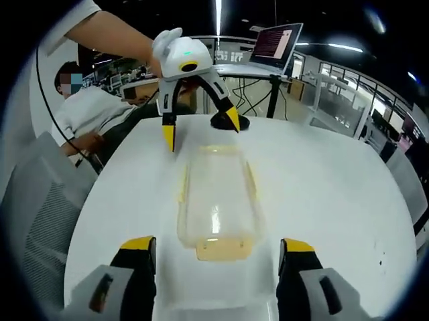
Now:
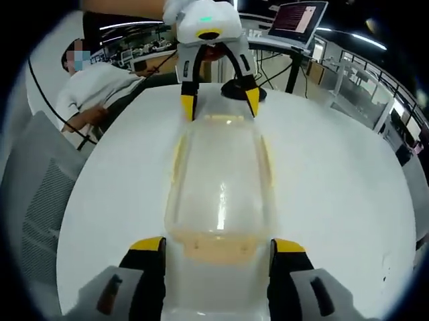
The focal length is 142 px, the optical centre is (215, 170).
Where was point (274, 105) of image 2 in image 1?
[257, 131]
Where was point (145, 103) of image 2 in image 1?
[143, 134]
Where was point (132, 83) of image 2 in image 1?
[125, 111]
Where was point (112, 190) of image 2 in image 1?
[125, 210]
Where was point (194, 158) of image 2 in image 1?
[194, 182]
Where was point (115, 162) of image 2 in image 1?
[124, 187]
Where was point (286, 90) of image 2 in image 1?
[267, 116]
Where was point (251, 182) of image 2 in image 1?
[241, 197]
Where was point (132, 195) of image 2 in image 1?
[145, 214]
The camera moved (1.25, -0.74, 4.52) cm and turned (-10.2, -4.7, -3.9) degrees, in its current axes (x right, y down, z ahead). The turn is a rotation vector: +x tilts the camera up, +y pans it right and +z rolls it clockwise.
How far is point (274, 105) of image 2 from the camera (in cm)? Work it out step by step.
Same point in image 1: (257, 131)
Lens distortion: too large to triangulate
Estimated depth: about 26.9 cm
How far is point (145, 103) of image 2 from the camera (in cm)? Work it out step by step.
Same point in image 1: (143, 134)
Lens distortion: too large to triangulate
Estimated depth: about 28.4 cm
